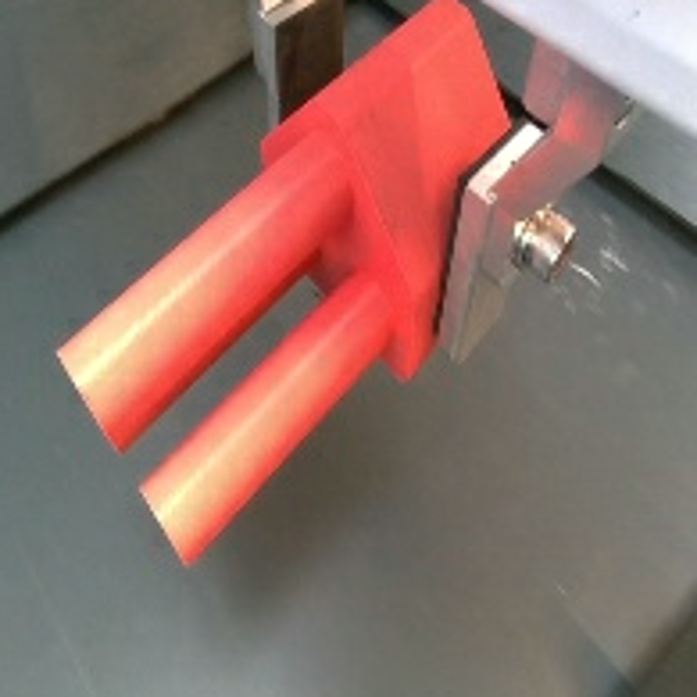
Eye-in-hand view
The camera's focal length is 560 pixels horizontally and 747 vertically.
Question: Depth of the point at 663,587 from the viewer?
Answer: 6.9 inches

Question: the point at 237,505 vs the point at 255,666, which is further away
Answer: the point at 255,666

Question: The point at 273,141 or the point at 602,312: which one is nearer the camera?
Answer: the point at 273,141

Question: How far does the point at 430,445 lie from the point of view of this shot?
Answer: 7.7 inches

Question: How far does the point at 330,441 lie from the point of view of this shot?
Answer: 7.6 inches

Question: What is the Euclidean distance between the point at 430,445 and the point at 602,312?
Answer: 3.4 inches

